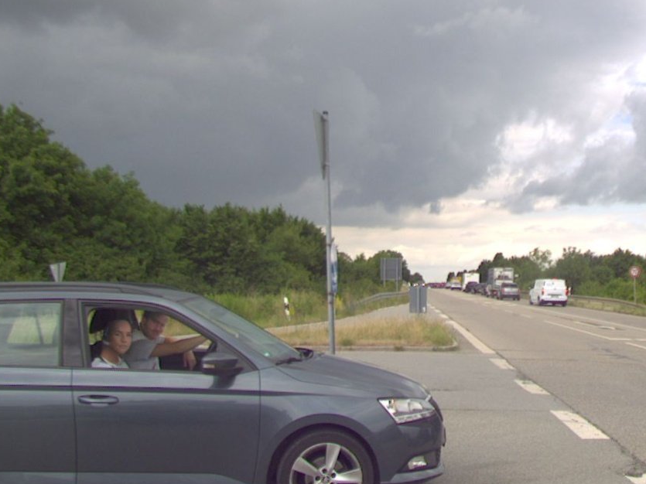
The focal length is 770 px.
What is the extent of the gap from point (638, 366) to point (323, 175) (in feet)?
26.3

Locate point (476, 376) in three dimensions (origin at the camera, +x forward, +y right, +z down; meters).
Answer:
(12.03, 2.47, 2.09)

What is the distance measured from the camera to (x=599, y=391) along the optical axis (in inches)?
403

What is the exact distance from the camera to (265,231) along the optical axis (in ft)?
194

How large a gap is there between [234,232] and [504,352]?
30004mm

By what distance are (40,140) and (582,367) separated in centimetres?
3147

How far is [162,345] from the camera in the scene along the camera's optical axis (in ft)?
18.7

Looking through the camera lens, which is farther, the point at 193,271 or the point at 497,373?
the point at 193,271

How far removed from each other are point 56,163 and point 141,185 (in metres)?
4.20

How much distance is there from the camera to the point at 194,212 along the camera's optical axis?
4660 centimetres

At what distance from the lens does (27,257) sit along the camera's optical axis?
36304 mm

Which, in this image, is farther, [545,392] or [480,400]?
[545,392]

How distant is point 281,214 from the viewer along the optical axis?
60602mm

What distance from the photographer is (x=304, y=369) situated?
4797 mm

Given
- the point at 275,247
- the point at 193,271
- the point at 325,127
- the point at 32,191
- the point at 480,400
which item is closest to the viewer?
the point at 325,127

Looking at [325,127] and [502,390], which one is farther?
[502,390]

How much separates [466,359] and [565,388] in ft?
14.3

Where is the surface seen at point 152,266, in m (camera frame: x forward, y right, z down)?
(39.71, -8.29, 1.21)

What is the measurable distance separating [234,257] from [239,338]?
130 ft

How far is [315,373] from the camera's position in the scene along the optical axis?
4686 millimetres

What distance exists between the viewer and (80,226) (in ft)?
127

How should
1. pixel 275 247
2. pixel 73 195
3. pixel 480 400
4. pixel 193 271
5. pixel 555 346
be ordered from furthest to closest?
pixel 275 247
pixel 193 271
pixel 73 195
pixel 555 346
pixel 480 400

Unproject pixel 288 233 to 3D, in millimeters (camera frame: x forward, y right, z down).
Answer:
(49383, -1973, -494)
